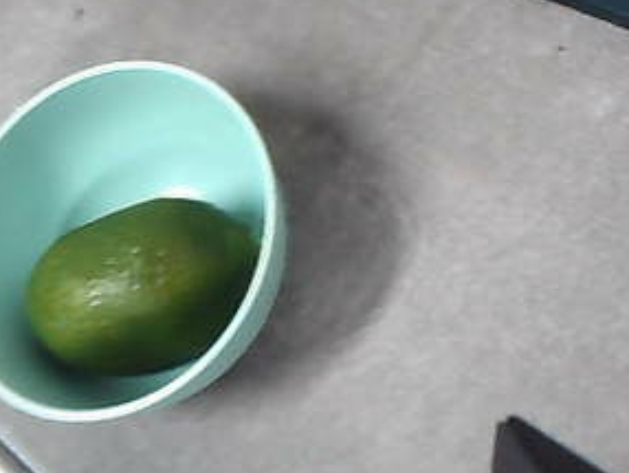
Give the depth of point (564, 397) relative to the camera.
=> 0.309 m
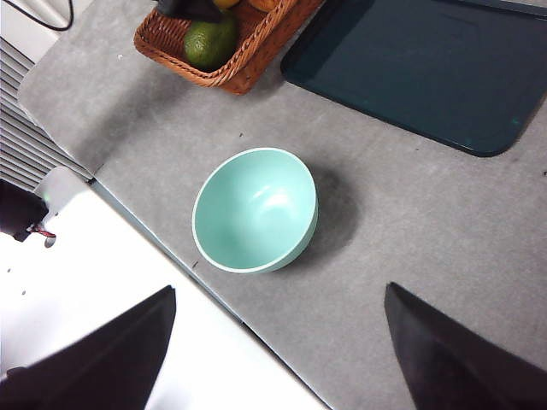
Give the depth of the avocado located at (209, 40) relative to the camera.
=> 0.475 m
